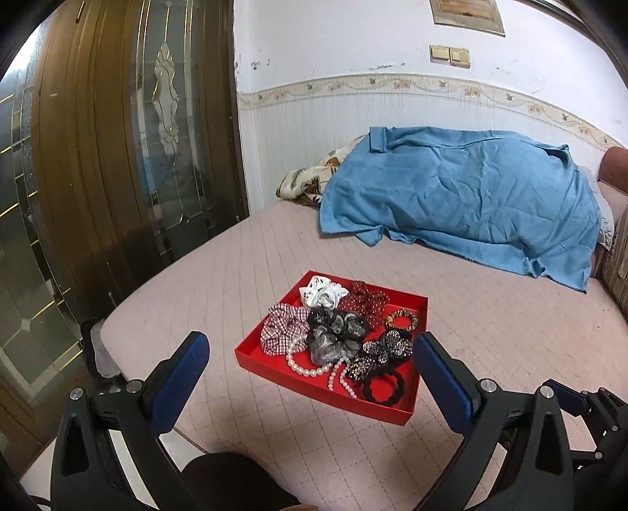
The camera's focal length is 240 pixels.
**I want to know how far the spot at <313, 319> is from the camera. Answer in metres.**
0.343 m

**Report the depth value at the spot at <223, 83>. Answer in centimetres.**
91.0 cm

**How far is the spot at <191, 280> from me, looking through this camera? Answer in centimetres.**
52.9 cm

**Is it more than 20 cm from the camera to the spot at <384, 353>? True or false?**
True

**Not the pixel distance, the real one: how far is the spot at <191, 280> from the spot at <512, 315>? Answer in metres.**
0.731 m

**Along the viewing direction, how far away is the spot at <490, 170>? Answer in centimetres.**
53.9 cm

